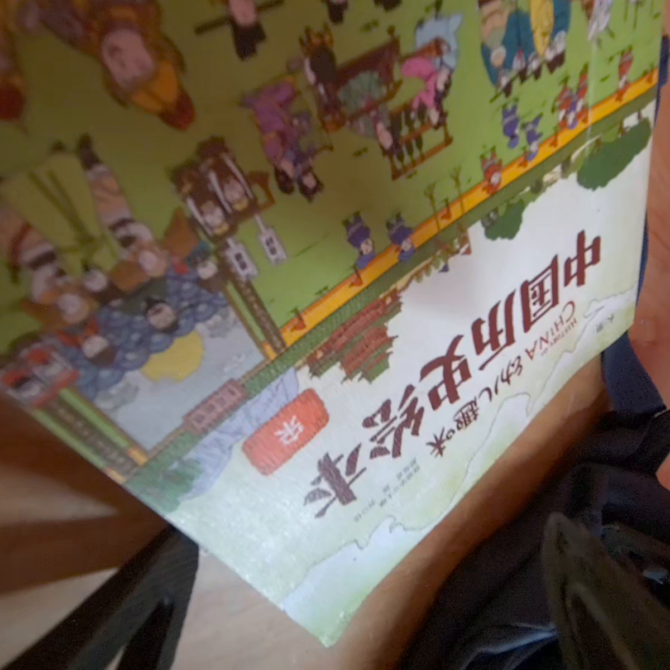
TCP correction for the book at column 270, row 233 = Left: 1.7 cm; up: 7.0 cm.
the book at column 270, row 233 along-axis distance ahead of gripper = 1.1 cm.
